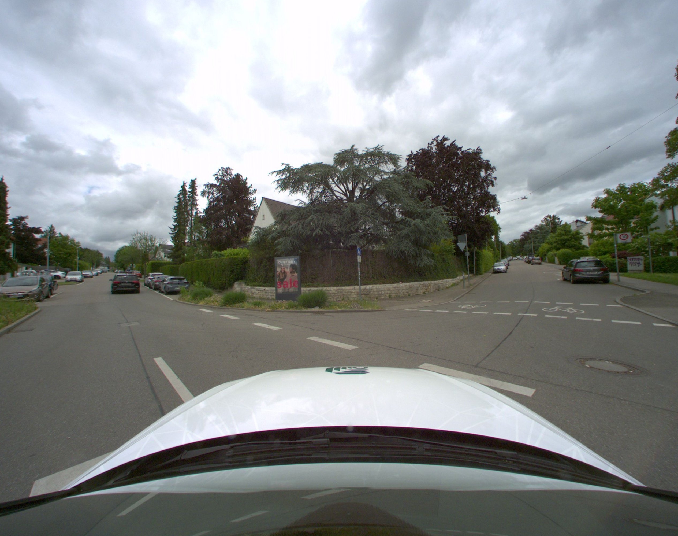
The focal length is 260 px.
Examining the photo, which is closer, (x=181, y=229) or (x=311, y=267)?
(x=311, y=267)

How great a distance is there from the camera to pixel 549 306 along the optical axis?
30.7 ft

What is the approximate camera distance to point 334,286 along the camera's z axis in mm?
16277

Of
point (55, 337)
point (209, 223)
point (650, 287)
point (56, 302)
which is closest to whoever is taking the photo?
point (55, 337)

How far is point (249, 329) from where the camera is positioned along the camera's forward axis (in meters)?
7.48

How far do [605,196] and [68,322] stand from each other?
49.0 metres

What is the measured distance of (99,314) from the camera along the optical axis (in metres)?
11.3

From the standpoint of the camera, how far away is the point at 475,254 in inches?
1339

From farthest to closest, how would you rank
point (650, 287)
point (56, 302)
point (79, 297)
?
point (79, 297), point (56, 302), point (650, 287)

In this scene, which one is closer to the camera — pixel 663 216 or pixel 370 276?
pixel 370 276

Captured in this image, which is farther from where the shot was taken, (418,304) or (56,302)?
(56,302)

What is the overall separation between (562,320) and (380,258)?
440 inches

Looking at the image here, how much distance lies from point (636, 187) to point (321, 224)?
37.1m

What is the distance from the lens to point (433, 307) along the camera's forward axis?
1112 centimetres

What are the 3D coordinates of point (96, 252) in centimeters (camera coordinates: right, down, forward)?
(-7194, -456, 7827)

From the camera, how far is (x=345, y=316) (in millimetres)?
9582

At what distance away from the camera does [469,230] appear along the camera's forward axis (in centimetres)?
2813

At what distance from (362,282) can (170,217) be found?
44.4 meters

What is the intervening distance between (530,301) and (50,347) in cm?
1544

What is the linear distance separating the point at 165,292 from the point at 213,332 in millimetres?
16653

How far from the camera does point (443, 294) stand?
16.0 meters

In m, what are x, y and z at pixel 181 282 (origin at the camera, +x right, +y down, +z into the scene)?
(-12.66, 1.11, 21.09)

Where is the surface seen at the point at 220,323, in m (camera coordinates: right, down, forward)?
(-3.92, 1.80, 8.67)
